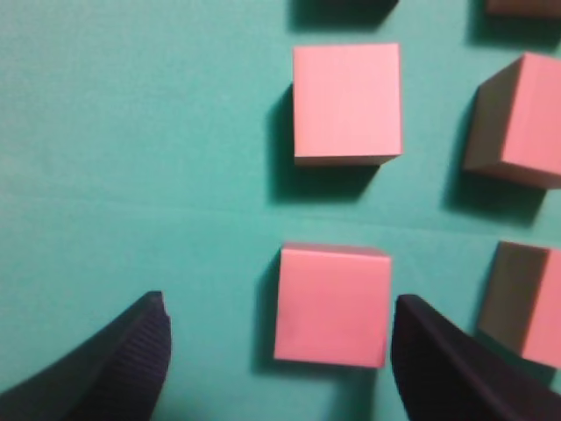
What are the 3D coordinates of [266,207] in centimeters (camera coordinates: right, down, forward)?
(-0.6, 0.4, 15.0)

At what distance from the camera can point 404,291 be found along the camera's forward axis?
14.7cm

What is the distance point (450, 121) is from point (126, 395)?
12.6cm

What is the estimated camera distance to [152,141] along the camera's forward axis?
0.15 meters

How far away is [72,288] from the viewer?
15.3cm

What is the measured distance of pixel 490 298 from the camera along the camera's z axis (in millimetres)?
141

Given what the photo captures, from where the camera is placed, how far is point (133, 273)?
153 mm

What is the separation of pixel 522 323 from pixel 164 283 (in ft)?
0.37

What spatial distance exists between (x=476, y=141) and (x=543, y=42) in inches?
1.73

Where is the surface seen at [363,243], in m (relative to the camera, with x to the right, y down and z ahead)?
(0.028, 0.017, 0.148)

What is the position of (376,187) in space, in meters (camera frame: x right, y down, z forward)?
(0.032, -0.003, 0.149)

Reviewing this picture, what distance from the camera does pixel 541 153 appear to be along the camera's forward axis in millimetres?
119

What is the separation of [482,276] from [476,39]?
0.08 meters

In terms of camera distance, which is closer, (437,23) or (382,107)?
(382,107)

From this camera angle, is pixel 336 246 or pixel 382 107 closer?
pixel 382 107

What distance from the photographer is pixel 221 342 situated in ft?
0.49

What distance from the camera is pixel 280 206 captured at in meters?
0.15

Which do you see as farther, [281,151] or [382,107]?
[281,151]

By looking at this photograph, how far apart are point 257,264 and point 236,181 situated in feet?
0.10

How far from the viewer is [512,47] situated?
0.15 metres

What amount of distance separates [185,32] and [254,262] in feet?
0.28
